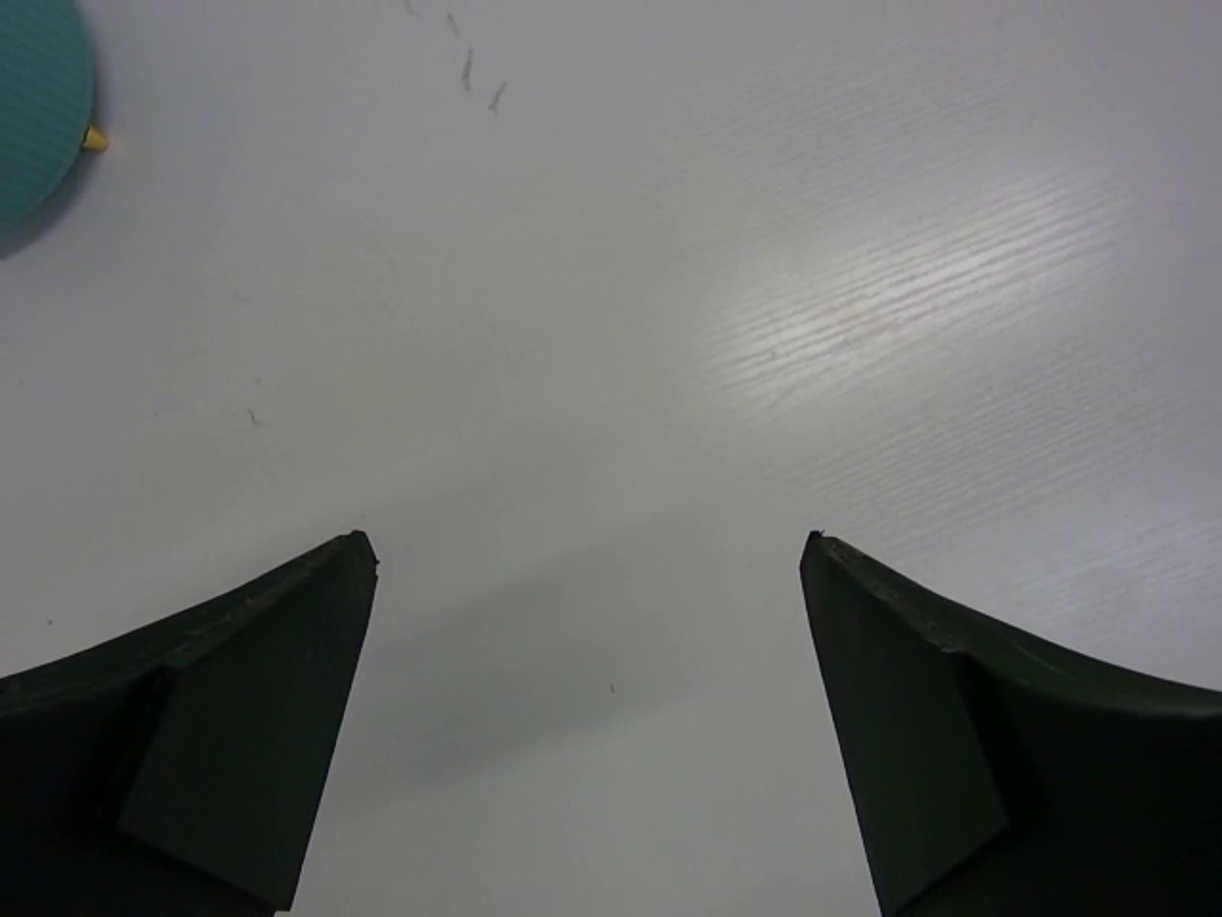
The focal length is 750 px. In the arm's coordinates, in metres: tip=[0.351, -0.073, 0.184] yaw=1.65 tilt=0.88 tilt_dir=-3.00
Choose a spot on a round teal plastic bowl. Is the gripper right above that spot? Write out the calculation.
Round teal plastic bowl: pixel (44, 37)
Spot straight below the gripper: (628, 503)
Offset right in the image ≈ -0.216 m
Offset up in the image ≈ 0.179 m
Image right, in the arm's axes = (cos(yaw), sin(yaw)) = (cos(1.65), sin(1.65)) = (-0.079, 0.997)
Image up, in the arm's axes = (-sin(yaw), cos(yaw)) = (-0.997, -0.079)
Move = offset right × image right + offset up × image up = -0.216 × (-0.079, 0.997) + 0.179 × (-0.997, -0.079) = (-0.161, -0.229) m
New position = tip + move = (0.351, -0.073) + (-0.161, -0.229) = (0.190, -0.302) m
Length of the move = √((-0.161)² + (-0.229)²) = 0.280 m
Lined up (within 0.02 m)? 0.280 ≥ 0.02, so no
